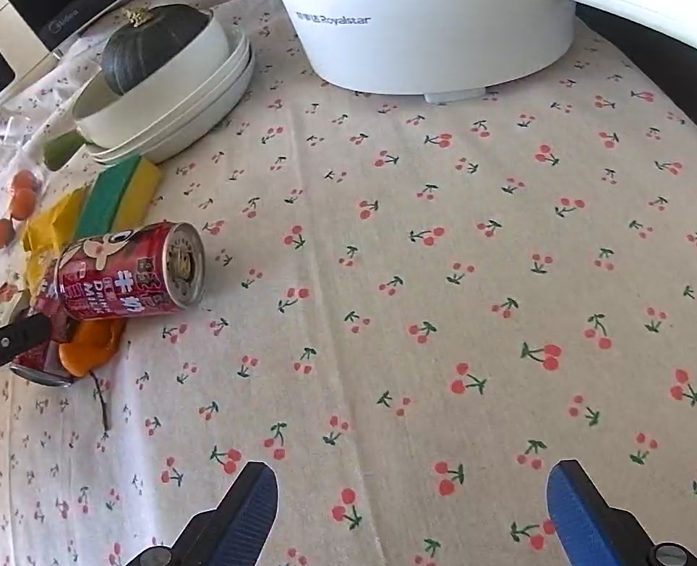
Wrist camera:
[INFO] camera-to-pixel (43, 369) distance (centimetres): 24.2
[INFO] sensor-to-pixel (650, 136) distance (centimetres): 22.4
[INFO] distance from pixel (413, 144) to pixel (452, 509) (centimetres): 21.2
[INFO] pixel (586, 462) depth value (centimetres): 14.7
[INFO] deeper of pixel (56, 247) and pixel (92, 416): pixel (56, 247)
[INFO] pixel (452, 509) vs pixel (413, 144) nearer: pixel (452, 509)
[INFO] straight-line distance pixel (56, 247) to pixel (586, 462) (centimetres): 40.3
